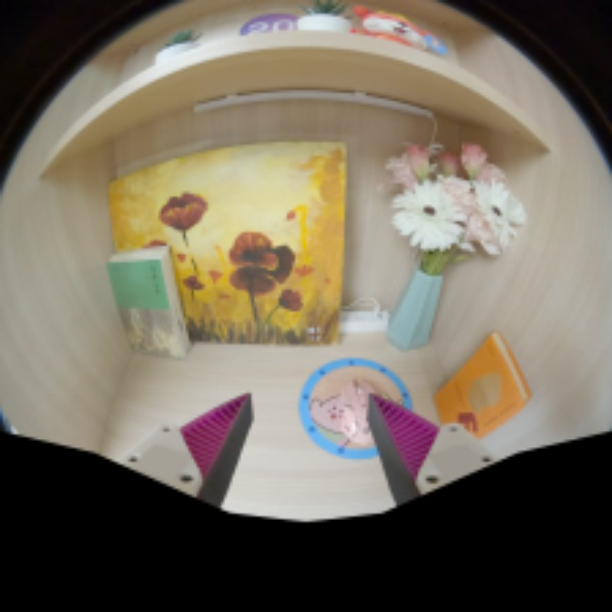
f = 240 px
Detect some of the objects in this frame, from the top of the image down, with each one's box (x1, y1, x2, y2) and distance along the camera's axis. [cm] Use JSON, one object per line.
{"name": "yellow poppy painting", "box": [109, 142, 347, 344], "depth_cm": 39.1}
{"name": "pink and white flower bouquet", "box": [385, 142, 527, 276], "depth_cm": 26.2}
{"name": "green and white book", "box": [107, 246, 191, 358], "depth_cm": 39.2}
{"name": "light blue vase", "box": [388, 270, 443, 350], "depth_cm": 43.4}
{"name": "white power strip", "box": [339, 311, 388, 333], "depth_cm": 53.7}
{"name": "orange book", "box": [434, 331, 533, 437], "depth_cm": 26.1}
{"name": "blue round coaster", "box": [298, 358, 413, 459], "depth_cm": 38.6}

